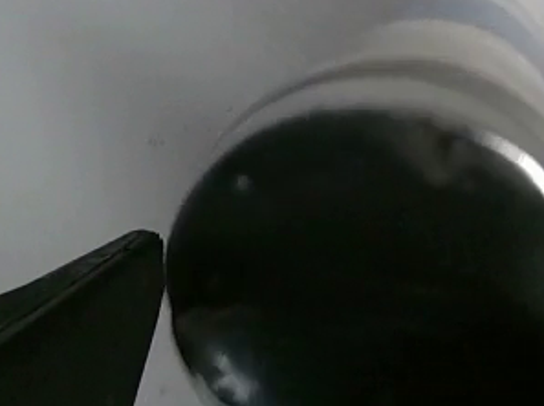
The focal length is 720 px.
In terms of depth, which comes first from the camera: pixel [268, 240] or pixel [32, 42]? -> Pixel [268, 240]
In terms of depth, which comes first from the camera: pixel [458, 277] or pixel [118, 255]? -> Pixel [458, 277]
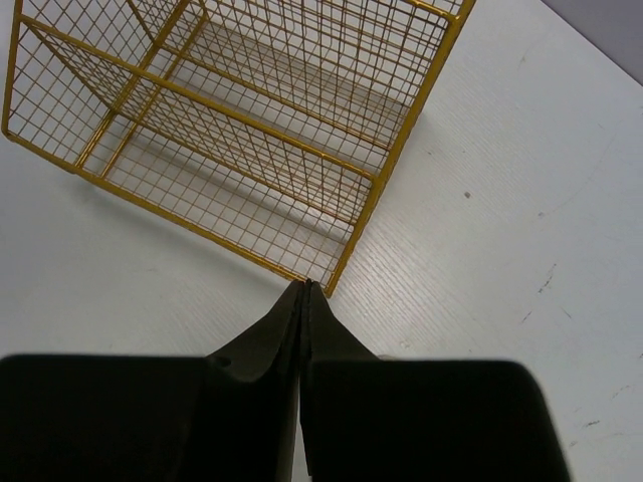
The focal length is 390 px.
In terms of depth, which comes first from the camera: pixel [469, 89] or pixel [585, 421]? -> Pixel [585, 421]
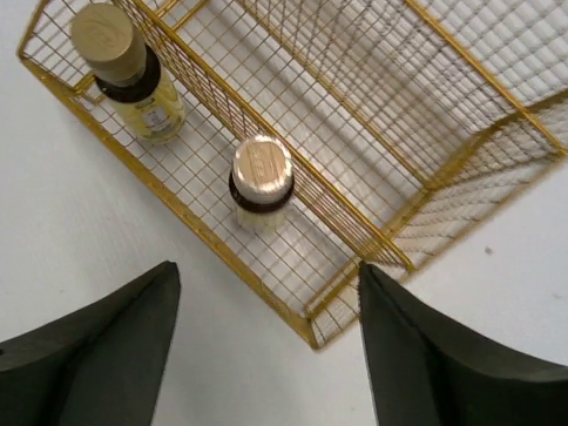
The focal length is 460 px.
In terms of depth, which comes first from the camera: pixel [525, 155] or pixel [284, 133]? -> Pixel [525, 155]
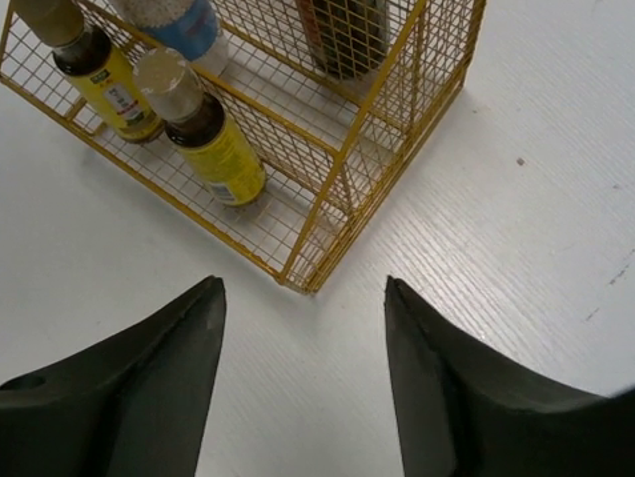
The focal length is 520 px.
In terms of depth, which comes first from the camera: pixel [0, 219] or pixel [622, 315]? -> Pixel [622, 315]
